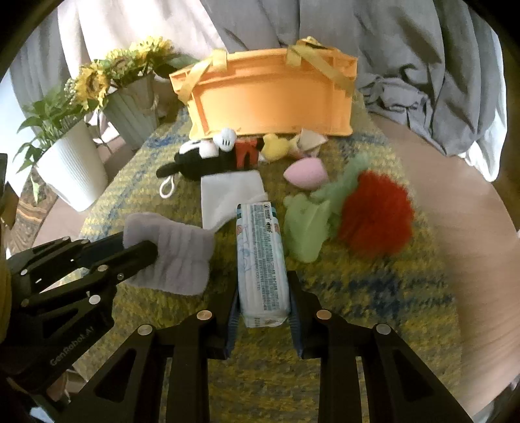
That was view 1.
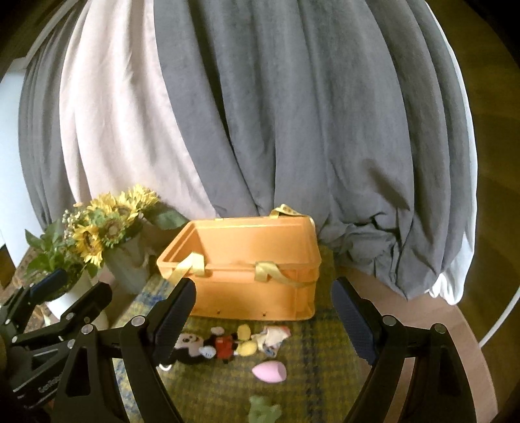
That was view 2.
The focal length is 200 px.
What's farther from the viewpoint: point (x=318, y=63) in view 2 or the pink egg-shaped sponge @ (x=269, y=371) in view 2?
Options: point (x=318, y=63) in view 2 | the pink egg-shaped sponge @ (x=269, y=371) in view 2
point (x=318, y=63) in view 2
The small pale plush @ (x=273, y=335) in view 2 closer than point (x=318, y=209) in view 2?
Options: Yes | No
Yes
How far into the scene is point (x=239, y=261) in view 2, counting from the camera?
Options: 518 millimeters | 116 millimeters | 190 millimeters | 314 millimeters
518 millimeters
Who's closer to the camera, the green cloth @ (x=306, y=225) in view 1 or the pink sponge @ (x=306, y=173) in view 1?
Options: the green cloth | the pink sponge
the green cloth
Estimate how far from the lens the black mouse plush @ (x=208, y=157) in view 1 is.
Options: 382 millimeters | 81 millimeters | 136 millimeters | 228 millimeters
228 millimeters
